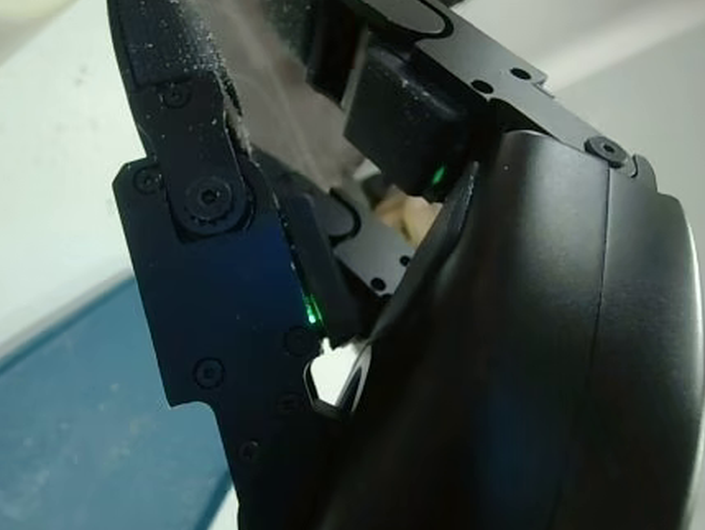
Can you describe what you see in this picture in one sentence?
I see a close-up of dark mechanical parts, likely my own gripper, in front of a pale, blurry background.
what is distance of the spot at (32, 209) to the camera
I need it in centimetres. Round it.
32cm from the camera.
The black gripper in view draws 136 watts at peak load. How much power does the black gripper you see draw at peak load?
It draws 136 watts at peak load.
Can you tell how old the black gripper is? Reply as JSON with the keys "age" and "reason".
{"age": null, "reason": "I can't tell the gripper's age from the photo."}
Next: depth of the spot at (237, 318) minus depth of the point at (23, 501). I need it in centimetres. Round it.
My estimate is -18cm.
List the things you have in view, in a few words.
Black mechanical parts, screws, green lights, blue area, pale surface
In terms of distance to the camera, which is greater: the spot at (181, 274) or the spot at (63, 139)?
It's the spot at (63, 139).
